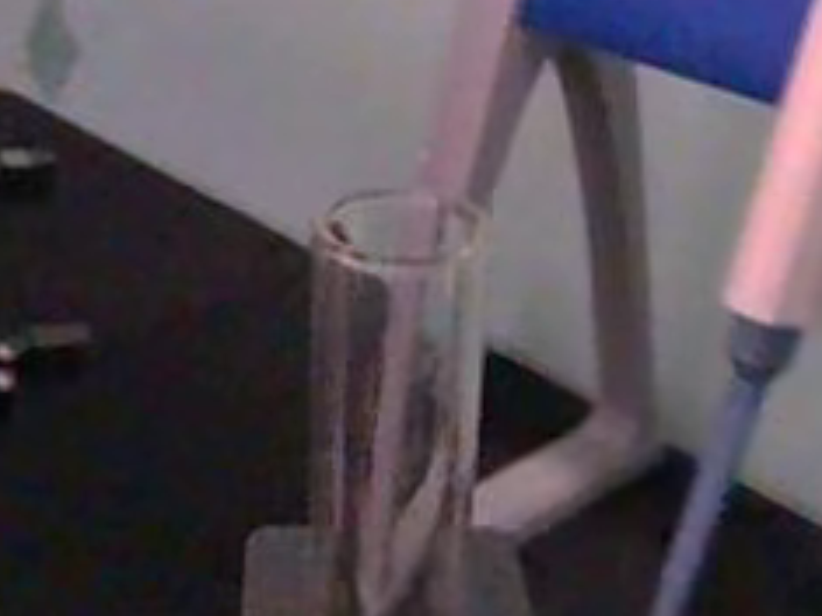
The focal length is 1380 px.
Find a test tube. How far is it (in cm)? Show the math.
Location: (383, 481)
Opposite edges: (311, 521), (465, 521)
Span in the image = 465 - 311 = 154 px
True span ≈ 1.5 cm
Depth = focal length × true span / span in the image = 1380 × 1.5 / 154 = 13.4 cm
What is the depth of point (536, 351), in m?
0.619
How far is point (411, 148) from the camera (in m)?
0.659
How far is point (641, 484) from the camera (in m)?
0.539
